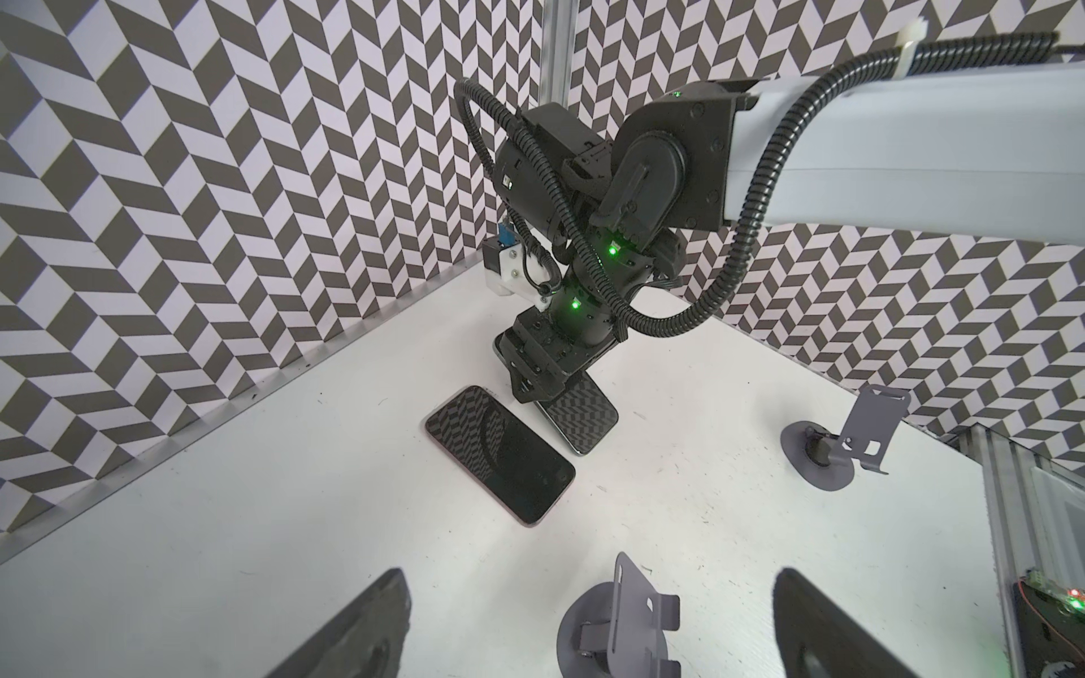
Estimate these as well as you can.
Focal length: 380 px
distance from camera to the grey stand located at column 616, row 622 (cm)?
20.3 centimetres, roughly.
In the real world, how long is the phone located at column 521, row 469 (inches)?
About 5.7 inches, I think.
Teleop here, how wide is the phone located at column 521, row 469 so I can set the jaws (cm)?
Somewhere near 6.8 centimetres.
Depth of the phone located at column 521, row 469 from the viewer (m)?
0.365 metres from the camera.
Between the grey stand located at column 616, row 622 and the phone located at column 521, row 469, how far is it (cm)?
roughly 18.2 centimetres
